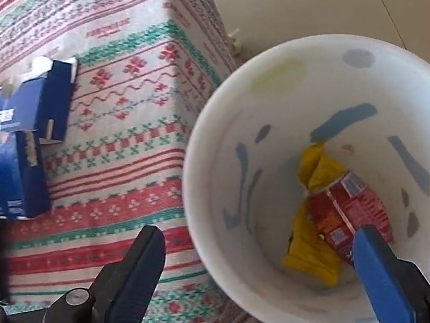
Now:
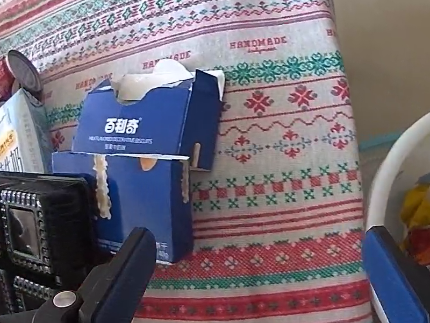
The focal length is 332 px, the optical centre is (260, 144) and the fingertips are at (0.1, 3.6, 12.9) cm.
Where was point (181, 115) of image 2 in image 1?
[37, 99]
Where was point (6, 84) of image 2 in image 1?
out of view
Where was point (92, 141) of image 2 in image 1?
out of view
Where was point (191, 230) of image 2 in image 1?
[47, 192]
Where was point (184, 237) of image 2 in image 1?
[39, 197]
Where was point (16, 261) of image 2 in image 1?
out of view
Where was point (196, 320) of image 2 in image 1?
[57, 270]
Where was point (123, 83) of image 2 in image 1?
[14, 83]
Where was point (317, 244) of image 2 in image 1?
[140, 194]
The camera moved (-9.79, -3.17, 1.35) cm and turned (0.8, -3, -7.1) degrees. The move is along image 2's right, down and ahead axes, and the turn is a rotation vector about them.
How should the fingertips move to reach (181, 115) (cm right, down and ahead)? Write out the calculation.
Match in image 1: (37, 99)
Lens distortion: too large to triangulate
Depth by eye ~ 19.5 cm
Right of the camera ~ -4.8 cm
Down from the camera ~ -1.8 cm
Offset = (right, down, depth) - fingertips = (-4.8, -1.8, 19.5) - (0.1, 3.6, 12.9) = (-4.9, -5.4, 6.6) cm
Between the fingers? no
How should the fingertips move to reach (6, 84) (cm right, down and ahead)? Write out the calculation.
Match in image 1: out of view, so can't triangulate
Depth by eye ~ 22.2 cm
Right of the camera ~ -22.1 cm
Down from the camera ~ -5.2 cm
Offset = (right, down, depth) - fingertips = (-22.1, -5.2, 22.2) - (0.1, 3.6, 12.9) = (-22.2, -8.8, 9.3) cm
Between the fingers? no
